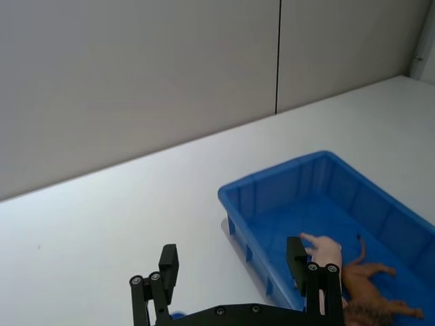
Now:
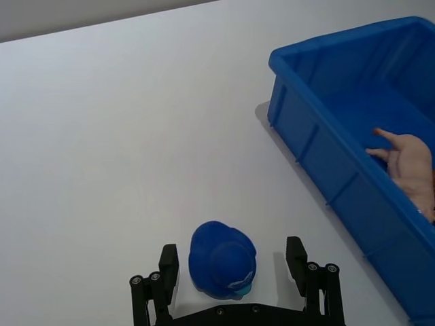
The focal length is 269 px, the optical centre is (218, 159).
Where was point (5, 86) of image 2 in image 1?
[55, 216]
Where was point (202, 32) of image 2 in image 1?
[190, 164]
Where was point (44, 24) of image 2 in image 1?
[84, 168]
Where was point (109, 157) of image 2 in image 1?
[116, 265]
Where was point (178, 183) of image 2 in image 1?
hidden
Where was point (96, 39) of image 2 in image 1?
[116, 175]
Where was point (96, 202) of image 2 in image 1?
[104, 299]
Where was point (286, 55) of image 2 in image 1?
[228, 190]
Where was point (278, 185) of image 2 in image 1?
[233, 281]
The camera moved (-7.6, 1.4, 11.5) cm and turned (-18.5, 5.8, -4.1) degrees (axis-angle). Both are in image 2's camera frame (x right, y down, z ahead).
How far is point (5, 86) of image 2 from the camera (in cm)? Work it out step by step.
Match in image 1: (55, 216)
Lens distortion: small
Without the rotation = (55, 216) rotated by (18.5, -5.8, 4.1) degrees = (16, 116)
Disparity in y = 116 - 86 = 30 px
Pixels from centre = 116 - 159 = -43 px
Depth = (focal length · move down - pixels from centre · move ahead) / disparity = (269 · 1.4 - (-43) · 11.5) / 30 = (376.6 - (-494.5)) / 30 = 871.1 / 30 = 29.0 cm
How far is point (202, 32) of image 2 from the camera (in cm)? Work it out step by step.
Match in image 1: (190, 164)
Lens distortion: small
Without the rotation = (190, 164) rotated by (18.5, -5.8, 4.1) degrees = (163, 71)
Disparity in x = 163 - 202 = -39 px
Pixels from centre = 163 - 218 = -55 px
Depth = (focal length · move right - pixels from centre · move ahead) / disparity = (269 · (-7.6) - (-55) · 11.5) / (-39) = (-2044.4 - (-632.5)) / (-39) = -1411.9 / (-39) = 36.2 cm
